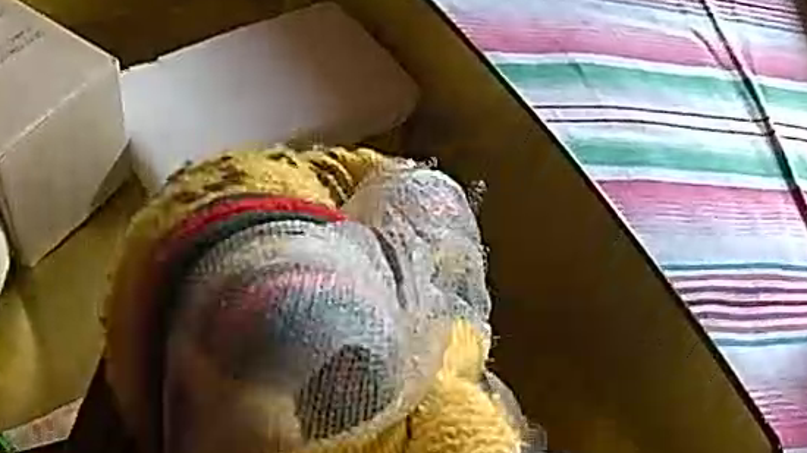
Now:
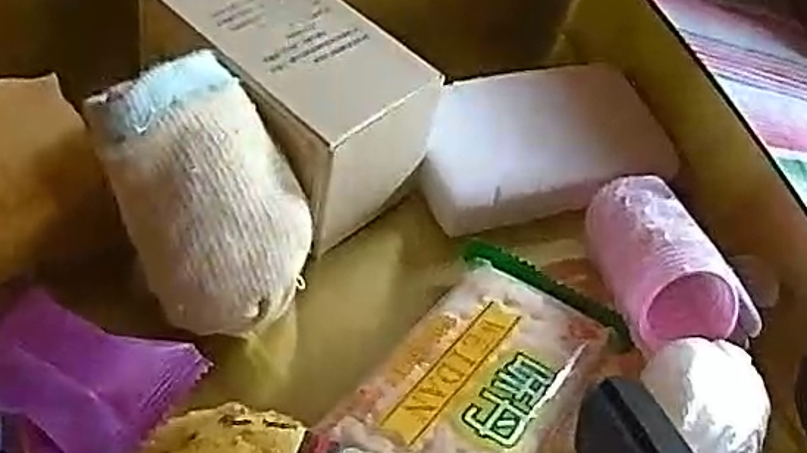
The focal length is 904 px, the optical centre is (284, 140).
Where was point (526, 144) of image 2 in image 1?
[238, 106]
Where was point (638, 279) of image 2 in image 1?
hidden
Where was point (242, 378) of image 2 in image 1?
out of view
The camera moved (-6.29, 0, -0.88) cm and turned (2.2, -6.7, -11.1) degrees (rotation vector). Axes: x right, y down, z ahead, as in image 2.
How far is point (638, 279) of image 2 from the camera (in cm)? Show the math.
Same point in image 1: hidden, so can't triangulate
Depth ≈ 24.1 cm
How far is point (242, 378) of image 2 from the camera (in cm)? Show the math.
Same point in image 1: out of view, so can't triangulate
Depth ≈ 25.2 cm
